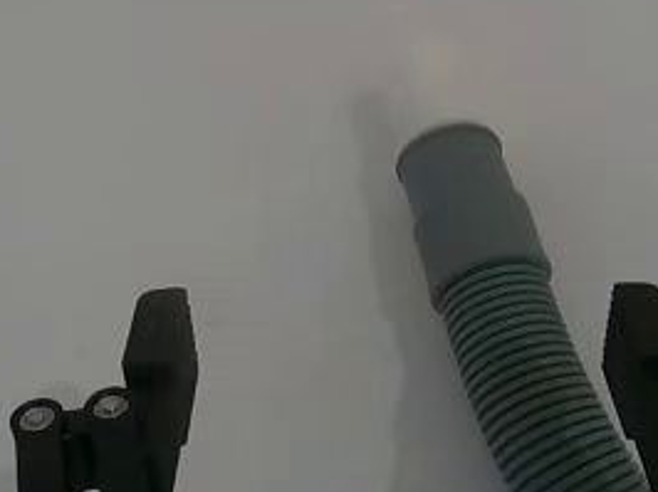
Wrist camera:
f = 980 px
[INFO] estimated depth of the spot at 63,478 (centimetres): 13.9
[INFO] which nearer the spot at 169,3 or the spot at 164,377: spot at 164,377
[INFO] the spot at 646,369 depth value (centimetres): 14.9
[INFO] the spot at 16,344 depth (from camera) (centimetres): 22.0
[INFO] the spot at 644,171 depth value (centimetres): 22.5
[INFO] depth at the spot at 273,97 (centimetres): 24.3
